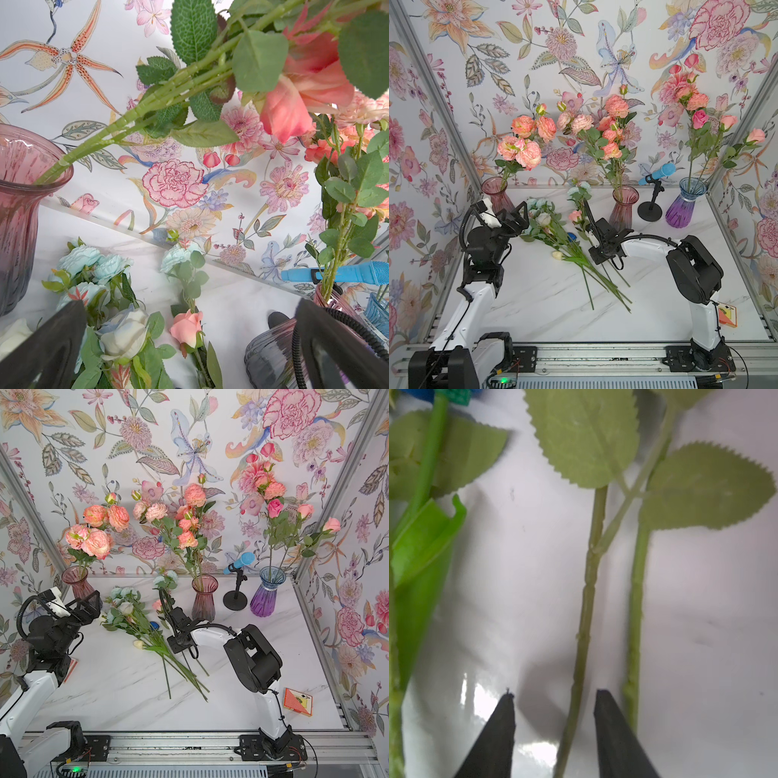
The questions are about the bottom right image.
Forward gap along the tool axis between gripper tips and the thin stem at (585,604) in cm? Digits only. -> 2.0
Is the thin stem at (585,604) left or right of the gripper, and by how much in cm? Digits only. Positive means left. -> -1.2
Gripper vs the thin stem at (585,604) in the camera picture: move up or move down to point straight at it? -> up
